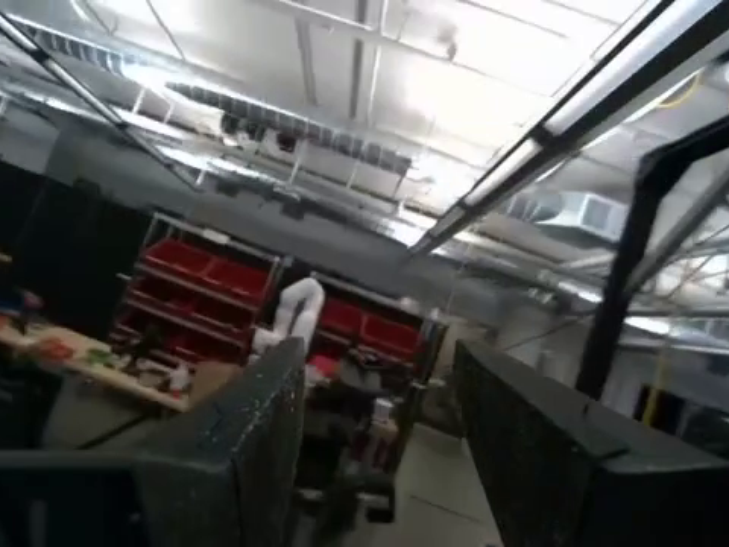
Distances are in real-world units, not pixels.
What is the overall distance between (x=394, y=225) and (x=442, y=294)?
825 mm

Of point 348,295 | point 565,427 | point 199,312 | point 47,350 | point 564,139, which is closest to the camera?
point 565,427

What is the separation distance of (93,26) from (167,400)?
2.933 meters

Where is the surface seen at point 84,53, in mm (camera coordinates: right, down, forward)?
(-2231, -1748, 3806)

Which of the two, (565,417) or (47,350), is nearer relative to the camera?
(565,417)

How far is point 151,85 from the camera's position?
3.993 metres

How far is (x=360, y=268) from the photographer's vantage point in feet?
15.755

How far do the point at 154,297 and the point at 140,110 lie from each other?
5.704 feet

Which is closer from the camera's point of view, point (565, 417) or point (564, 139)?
point (565, 417)

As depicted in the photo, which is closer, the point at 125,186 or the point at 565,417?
the point at 565,417

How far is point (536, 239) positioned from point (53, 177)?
444.6 cm

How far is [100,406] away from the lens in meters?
3.970

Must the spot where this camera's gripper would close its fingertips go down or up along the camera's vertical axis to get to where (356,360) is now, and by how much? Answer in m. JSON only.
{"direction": "down", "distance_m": 0.091}

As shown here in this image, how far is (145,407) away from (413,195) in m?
3.066

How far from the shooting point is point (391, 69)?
9.942 feet

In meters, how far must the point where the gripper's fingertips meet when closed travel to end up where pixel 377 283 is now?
4.679

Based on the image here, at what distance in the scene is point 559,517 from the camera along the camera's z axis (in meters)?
0.067

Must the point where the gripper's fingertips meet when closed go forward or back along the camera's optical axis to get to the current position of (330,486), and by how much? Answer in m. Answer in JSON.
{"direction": "forward", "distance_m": 0.415}

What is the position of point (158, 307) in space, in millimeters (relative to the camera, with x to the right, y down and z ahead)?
(-1763, 293, 4129)

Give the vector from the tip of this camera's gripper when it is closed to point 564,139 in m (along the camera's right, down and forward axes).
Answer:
(0.831, -0.584, 1.989)

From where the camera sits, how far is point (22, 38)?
3.594 m

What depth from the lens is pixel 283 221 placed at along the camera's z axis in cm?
477.4

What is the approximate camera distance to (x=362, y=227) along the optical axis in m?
4.880

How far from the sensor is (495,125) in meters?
3.238

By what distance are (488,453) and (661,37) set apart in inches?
69.50

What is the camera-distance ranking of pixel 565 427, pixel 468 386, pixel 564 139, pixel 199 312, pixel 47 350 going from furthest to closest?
pixel 199 312
pixel 47 350
pixel 564 139
pixel 468 386
pixel 565 427

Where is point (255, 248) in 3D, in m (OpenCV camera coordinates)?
(-1.012, -0.232, 4.544)
